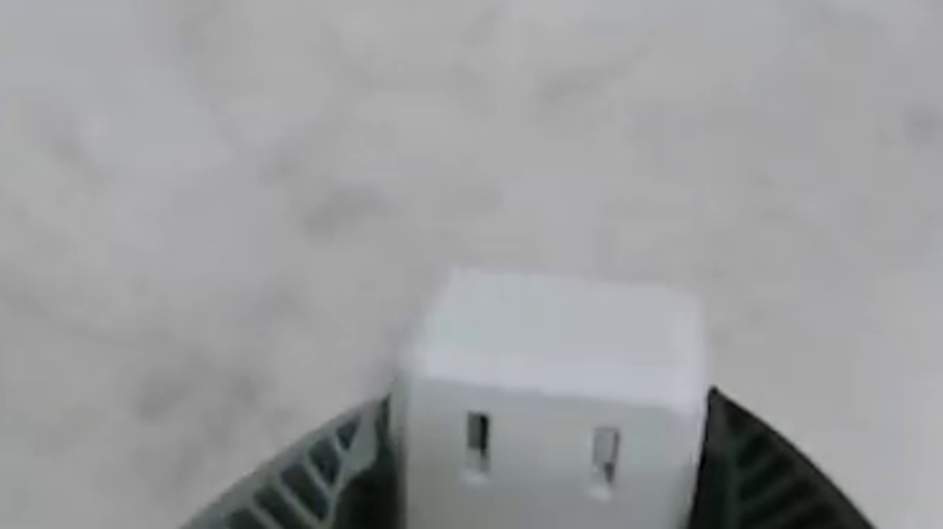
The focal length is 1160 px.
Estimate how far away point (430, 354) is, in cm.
10.9
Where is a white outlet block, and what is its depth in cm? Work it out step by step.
Location: (549, 393)
Endpoints: (404, 500), (682, 528)
Apparent size = √((682 − 404)² + (528 − 500)²) = 279 px
Actual size ≈ 2.7 cm
Depth = focal length × actual size ÷ apparent size = 1160 × 2.7 ÷ 279 = 11.2 cm
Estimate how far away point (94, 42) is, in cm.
13.9
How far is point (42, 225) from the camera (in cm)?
14.7
